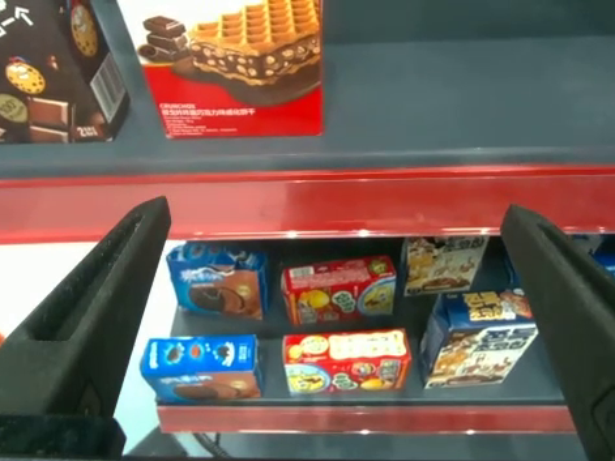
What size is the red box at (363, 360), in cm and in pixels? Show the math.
Real size ~ 14.5 cm
Edge pixels: (285, 365), (410, 358)
Apparent size = sqrt((410 - 285)**2 + (365 - 358)**2) = 125 px
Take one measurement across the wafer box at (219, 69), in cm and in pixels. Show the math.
Real size ~ 9.4 cm
Edge pixels: (142, 69), (320, 69)
Apparent size = 320 - 142 = 178 px
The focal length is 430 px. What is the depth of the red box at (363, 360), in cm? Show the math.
Distance = focal length * real size / apparent size = 430 * 14.5 / 125 = 49.9 cm
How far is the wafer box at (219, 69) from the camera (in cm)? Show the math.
Distance = focal length * real size / apparent size = 430 * 9.4 / 178 = 22.7 cm
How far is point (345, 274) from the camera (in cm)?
56.3
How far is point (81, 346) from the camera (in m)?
0.078
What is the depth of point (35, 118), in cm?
24.6
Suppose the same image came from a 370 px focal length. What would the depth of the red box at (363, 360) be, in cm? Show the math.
Distance = focal length * real size / apparent size = 370 * 14.5 / 125 = 42.9 cm
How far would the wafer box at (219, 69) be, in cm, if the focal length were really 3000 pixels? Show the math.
Distance = focal length * real size / apparent size = 3000 * 9.4 / 178 = 158.4 cm
